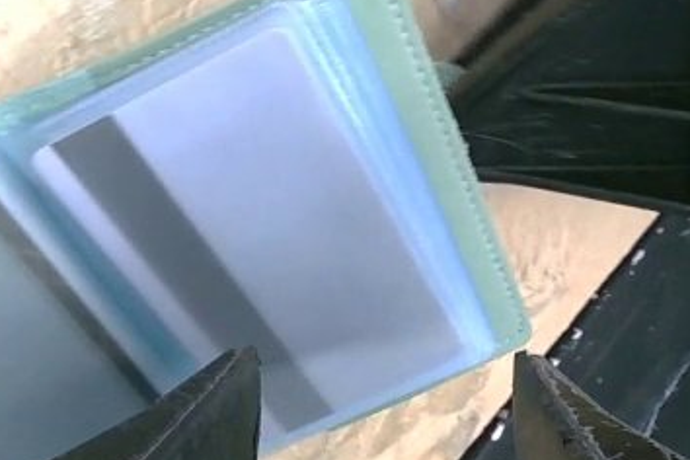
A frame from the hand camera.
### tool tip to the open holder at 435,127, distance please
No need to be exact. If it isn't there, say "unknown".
5 cm.

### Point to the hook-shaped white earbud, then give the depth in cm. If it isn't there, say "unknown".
unknown

